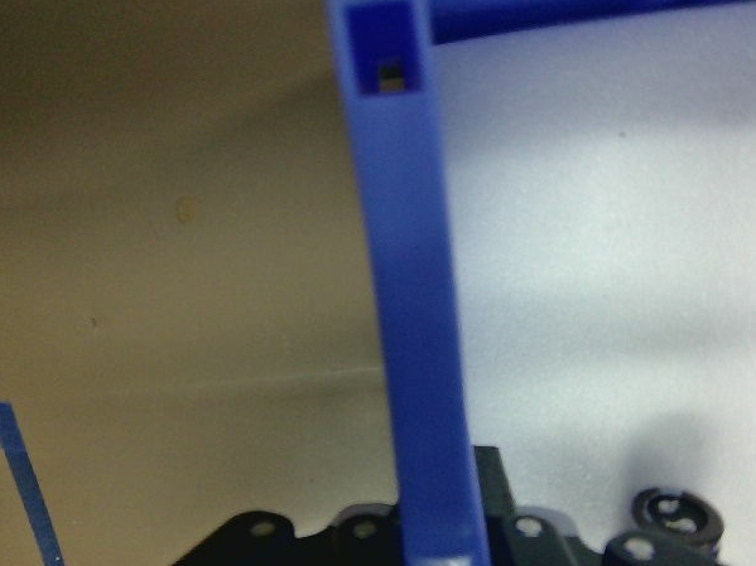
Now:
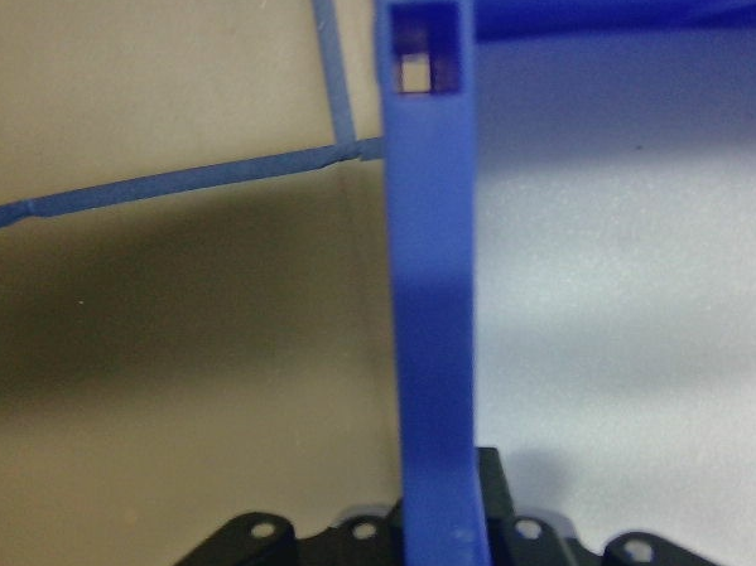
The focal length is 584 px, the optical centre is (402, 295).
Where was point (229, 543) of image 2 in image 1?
on the gripper
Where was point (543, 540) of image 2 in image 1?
on the gripper
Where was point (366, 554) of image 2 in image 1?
on the gripper
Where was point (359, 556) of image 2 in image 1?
on the gripper
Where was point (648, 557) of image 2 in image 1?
on the gripper
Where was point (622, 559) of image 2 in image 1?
on the gripper
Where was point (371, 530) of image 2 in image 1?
on the gripper
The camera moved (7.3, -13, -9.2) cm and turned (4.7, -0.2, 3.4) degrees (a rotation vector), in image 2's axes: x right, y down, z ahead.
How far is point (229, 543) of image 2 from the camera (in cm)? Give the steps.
Match in image 1: it moves with the camera, so can't triangulate
Depth: about 10.8 cm
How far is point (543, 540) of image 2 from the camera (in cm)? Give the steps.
Match in image 1: it moves with the camera, so can't triangulate
Depth: about 10.9 cm
